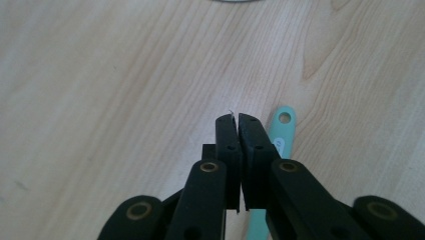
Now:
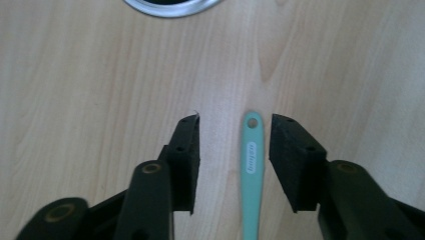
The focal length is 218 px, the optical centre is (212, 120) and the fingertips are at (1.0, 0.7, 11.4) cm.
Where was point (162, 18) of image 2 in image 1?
[212, 0]
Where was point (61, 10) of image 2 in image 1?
out of view
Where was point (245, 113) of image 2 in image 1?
[277, 108]
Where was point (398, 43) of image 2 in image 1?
out of view
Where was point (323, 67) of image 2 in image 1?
[372, 76]
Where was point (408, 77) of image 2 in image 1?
out of view
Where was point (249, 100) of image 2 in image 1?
[284, 95]
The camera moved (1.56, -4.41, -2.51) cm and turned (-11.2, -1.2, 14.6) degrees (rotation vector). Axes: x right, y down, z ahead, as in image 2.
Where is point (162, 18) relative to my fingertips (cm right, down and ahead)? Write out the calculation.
In image 1: (212, 0)
Lens distortion: small
Without the rotation = (212, 0) rotated by (11.2, 1.2, -14.6) degrees = (176, -58)
Disparity in y = -58 − 18 = -76 px
Pixels from centre = -58 − 120 = -178 px
Depth = (focal length × move down − pixels from centre × move ahead) ÷ disparity = (218 × (-4.41) − (-178) × (-2.51)) ÷ (-76) = (-961.38 − 446.78) ÷ (-76) = -1408.16 ÷ (-76) = 18.5 cm
Right of the camera = (x − centre x) × depth ÷ focal length = (162 − 212) × 18.5 ÷ 218 = -4.2 cm
Down from the camera = (y − centre y) × depth ÷ focal length = (18 − 120) × 18.5 ÷ 218 = -8.7 cm
From the fingertips = (right, down, depth) − fingertips = (-4.2, -8.7, 18.5) − (1.0, 0.7, 11.4) = (-5.2, -9.4, 7.1) cm
Between the fingers? no
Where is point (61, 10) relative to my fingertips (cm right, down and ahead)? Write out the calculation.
In image 1: out of view, so can't triangulate
Estimated depth ≈ 20.6 cm
Right of the camera ≈ -14.4 cm
Down from the camera ≈ -10.5 cm
From the fingertips = (right, down, depth) − fingertips = (-14.4, -10.5, 20.6) − (1.0, 0.7, 11.4) = (-15.4, -11.2, 9.2) cm
Between the fingers? no
